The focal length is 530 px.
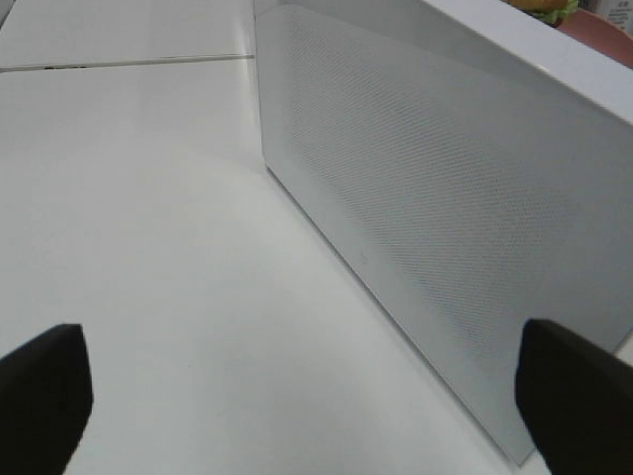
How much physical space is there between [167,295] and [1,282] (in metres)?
0.14

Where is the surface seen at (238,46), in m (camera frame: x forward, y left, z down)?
(0.683, 0.101, -0.246)

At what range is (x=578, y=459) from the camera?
0.10 meters

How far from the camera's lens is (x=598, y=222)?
0.670 feet

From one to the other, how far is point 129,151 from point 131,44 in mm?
219

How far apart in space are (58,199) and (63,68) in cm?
23.9

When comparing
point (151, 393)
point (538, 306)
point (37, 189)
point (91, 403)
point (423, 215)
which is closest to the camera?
point (91, 403)

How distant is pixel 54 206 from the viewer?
0.49 meters

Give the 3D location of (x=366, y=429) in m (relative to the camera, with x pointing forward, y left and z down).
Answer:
(0.358, -0.033, 0.126)

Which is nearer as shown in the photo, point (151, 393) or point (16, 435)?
point (16, 435)

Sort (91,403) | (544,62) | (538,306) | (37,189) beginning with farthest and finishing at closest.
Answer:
(37,189) > (538,306) > (544,62) > (91,403)

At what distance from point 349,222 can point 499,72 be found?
0.662ft

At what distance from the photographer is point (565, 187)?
211mm

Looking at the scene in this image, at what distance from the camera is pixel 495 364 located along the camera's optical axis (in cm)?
30.8

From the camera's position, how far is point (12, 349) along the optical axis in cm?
39.5

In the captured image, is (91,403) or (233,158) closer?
(91,403)

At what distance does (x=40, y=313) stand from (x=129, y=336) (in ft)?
0.25

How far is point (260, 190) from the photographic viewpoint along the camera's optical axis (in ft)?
1.67

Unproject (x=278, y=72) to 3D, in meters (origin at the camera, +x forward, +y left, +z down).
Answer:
(0.410, 0.030, -0.128)

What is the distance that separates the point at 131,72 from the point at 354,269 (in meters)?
0.40

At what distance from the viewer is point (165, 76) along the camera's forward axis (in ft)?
2.09

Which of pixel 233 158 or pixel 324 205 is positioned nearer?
pixel 324 205

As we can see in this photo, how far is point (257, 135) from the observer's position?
565 millimetres
